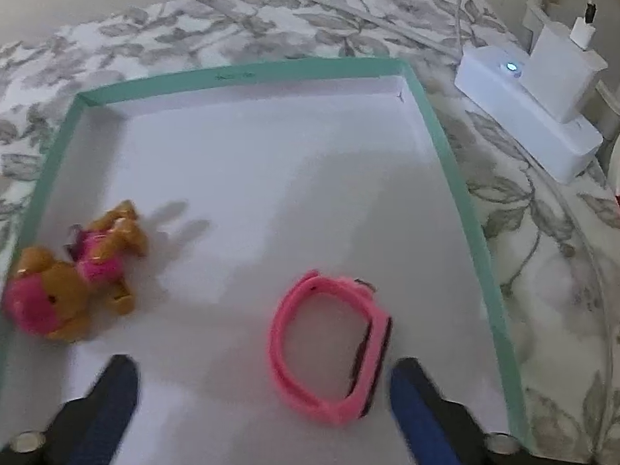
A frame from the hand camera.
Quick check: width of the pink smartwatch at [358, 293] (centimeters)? 4.7
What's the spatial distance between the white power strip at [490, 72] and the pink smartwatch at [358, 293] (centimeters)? 19.5
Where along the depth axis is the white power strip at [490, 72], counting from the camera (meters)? 0.231
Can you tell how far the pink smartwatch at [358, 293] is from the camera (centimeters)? 17.0
